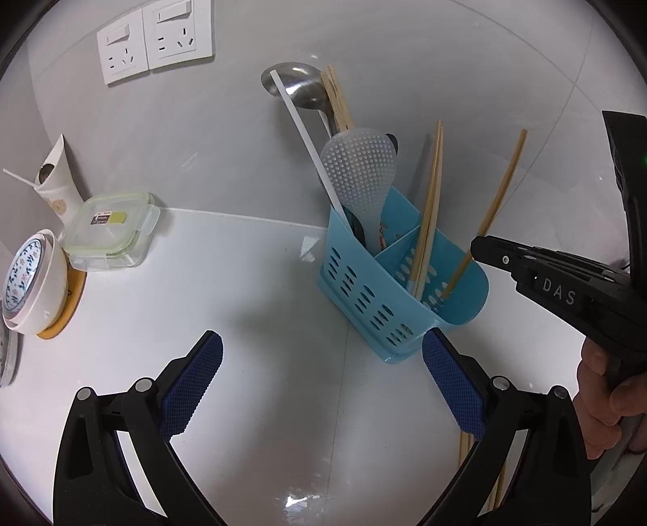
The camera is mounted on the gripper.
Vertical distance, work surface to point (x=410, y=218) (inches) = 4.6
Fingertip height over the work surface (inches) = 6.1
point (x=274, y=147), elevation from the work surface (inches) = 5.1
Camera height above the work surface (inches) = 11.2
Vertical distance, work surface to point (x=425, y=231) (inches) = 5.1
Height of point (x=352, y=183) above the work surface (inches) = 6.3
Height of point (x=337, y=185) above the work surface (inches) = 6.2
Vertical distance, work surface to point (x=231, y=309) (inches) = 0.0
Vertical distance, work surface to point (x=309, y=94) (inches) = 8.8
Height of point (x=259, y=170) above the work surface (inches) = 3.7
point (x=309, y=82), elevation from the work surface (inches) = 9.1
